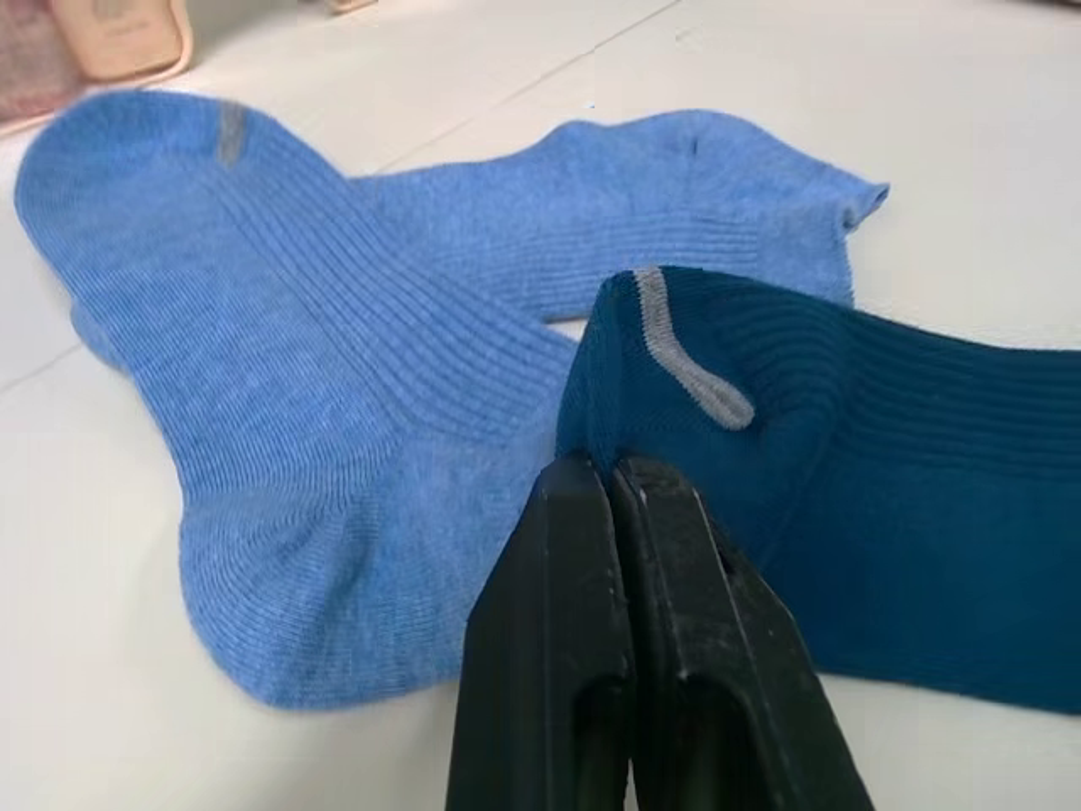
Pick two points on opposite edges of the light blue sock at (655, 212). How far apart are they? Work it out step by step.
Actual size ≈ 14.0 cm
Endpoints: (384, 226), (880, 201)
Size in the image = √((880 − 384)² + (226 − 201)²) = 497 px
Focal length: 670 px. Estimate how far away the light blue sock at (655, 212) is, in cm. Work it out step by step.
Depth = focal length × actual size / size in the image = 670 × 14.0 / 497 = 18.9 cm
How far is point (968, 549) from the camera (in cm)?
11.6
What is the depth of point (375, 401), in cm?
14.6
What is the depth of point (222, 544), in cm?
12.4
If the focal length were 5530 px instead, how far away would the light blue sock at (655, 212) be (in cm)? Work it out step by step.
Depth = focal length × actual size / size in the image = 5530 × 14.0 / 497 = 155.8 cm
